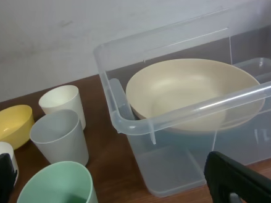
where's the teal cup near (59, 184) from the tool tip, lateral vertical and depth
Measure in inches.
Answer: 2.4 in left; 5.0 in down; 3.6 in forward.
